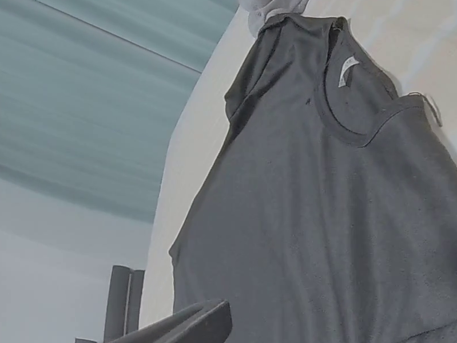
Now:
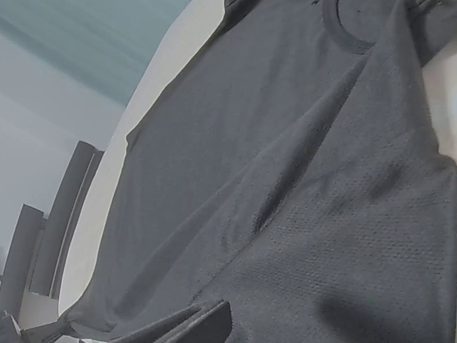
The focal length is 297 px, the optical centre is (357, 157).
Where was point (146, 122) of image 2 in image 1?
[185, 235]
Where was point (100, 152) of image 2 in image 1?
[138, 271]
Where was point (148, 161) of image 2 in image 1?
[201, 269]
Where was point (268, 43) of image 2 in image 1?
[280, 144]
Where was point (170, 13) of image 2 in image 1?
[166, 125]
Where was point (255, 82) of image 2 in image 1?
[281, 180]
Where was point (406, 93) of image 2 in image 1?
[406, 166]
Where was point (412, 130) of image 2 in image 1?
[418, 192]
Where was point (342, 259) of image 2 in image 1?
[400, 297]
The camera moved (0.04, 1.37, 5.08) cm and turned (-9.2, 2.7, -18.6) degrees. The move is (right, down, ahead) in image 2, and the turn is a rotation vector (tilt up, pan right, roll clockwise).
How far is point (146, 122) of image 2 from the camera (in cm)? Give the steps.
Match in image 1: (185, 235)
Lens distortion: too large to triangulate
Depth ≈ 48.7 cm
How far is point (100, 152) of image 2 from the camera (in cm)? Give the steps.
Match in image 1: (138, 271)
Lens distortion: too large to triangulate
Depth ≈ 191.5 cm
